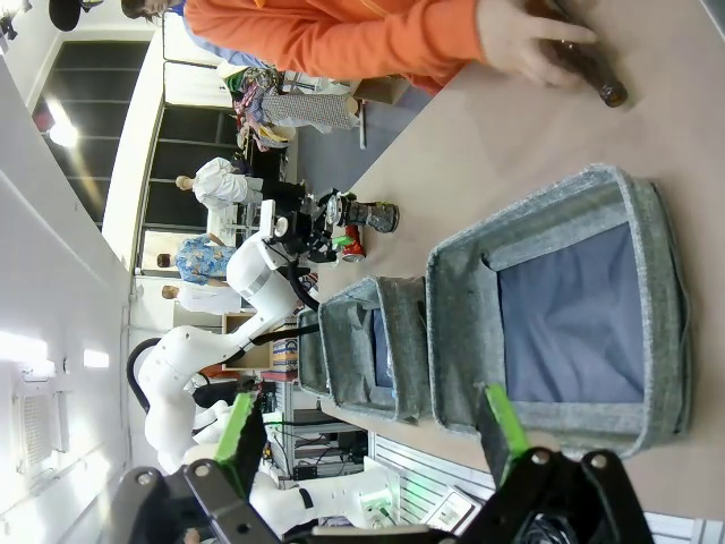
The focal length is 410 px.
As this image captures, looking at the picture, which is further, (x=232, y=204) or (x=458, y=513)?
(x=232, y=204)

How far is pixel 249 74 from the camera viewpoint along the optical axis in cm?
244.2

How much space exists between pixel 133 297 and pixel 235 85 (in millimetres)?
4448

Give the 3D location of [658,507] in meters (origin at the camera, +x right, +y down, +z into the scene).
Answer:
(0.260, 0.199, 0.246)

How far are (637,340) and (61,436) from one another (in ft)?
12.677

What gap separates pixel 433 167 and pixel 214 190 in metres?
4.643

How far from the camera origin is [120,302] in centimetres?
517.3

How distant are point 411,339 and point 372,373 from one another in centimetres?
27.2

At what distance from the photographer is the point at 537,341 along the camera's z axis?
1.371 ft

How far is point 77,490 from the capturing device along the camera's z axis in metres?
2.792

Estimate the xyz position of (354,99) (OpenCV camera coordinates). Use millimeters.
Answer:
(-61, -1283, 2691)

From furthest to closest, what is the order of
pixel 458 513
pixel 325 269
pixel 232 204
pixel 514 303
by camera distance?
pixel 232 204 > pixel 325 269 > pixel 458 513 > pixel 514 303

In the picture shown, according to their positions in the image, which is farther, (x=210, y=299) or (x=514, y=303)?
(x=210, y=299)

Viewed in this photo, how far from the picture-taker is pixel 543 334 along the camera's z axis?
1.345 feet

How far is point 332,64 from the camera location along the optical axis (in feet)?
1.800

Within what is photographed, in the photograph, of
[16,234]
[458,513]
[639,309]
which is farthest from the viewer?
[16,234]

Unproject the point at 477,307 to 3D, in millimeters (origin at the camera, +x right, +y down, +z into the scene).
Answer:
(147, 35, 504)

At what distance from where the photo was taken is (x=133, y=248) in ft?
18.002

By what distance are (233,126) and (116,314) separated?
3.686 meters

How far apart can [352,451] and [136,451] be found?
483.3 centimetres

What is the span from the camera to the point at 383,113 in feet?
9.301

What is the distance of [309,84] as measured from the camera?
8.703 feet

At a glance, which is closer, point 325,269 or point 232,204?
point 325,269
